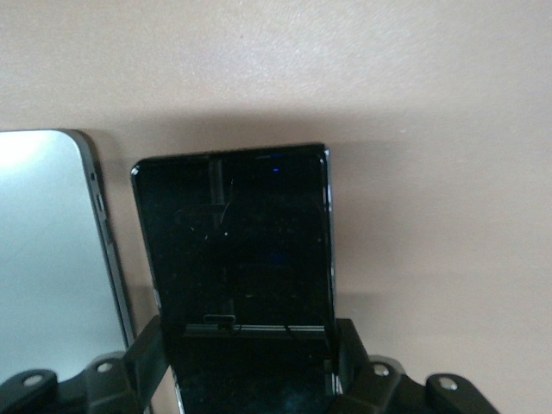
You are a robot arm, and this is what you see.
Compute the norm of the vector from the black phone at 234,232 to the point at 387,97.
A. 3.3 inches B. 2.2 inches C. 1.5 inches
A
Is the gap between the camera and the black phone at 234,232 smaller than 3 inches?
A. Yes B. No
B
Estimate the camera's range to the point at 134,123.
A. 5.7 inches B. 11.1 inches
A
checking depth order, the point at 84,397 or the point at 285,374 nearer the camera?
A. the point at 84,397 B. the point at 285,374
A
